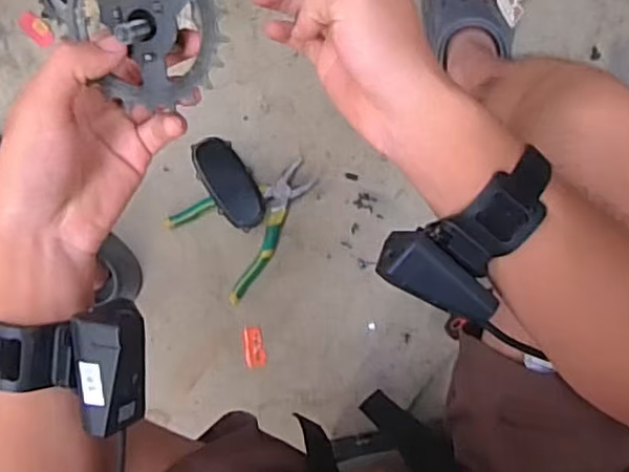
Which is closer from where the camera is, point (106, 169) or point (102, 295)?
point (106, 169)

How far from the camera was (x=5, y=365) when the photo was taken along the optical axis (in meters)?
0.337

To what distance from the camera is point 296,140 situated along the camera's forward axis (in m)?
0.845

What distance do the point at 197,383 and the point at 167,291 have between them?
127mm

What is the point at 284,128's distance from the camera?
0.845 meters

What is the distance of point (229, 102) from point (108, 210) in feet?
1.625

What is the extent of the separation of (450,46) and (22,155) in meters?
0.574

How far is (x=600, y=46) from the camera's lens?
84.6 cm

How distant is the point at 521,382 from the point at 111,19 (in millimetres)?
338

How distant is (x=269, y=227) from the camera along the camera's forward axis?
33.00 inches

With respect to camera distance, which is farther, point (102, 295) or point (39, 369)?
point (102, 295)

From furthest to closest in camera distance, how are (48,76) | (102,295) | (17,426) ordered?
(102,295) > (17,426) > (48,76)

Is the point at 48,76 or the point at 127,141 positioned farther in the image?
the point at 127,141

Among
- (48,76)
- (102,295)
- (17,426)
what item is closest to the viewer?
(48,76)

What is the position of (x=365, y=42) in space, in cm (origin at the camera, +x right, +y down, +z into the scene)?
(2.6, -10.1, 34.3)

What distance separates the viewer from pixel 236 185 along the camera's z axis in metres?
0.820

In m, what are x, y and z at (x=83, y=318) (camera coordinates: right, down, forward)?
(-0.118, 0.042, 0.336)

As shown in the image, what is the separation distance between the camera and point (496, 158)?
1.147 feet

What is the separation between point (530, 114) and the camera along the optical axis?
0.437 m

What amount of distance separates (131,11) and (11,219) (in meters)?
0.122

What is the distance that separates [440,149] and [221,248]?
0.531m

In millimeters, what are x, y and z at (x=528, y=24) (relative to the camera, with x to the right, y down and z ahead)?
(277, -273, 852)

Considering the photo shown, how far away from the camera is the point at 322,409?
0.859 m
